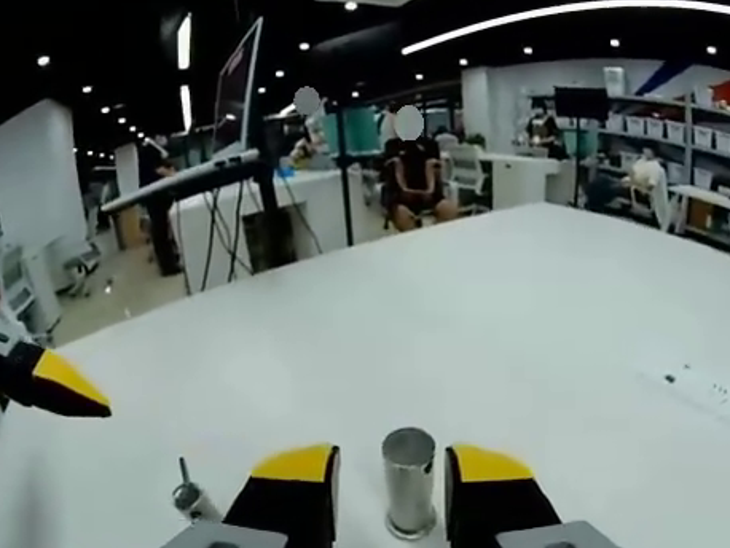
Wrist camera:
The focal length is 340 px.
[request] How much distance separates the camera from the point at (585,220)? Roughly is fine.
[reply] about 64 centimeters
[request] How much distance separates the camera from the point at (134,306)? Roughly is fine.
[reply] about 234 centimeters
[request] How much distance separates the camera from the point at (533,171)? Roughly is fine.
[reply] about 299 centimeters
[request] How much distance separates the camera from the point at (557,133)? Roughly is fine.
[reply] about 360 centimeters
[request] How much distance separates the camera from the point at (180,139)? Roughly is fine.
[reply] about 411 centimeters
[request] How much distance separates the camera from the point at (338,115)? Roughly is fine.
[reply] about 159 centimeters
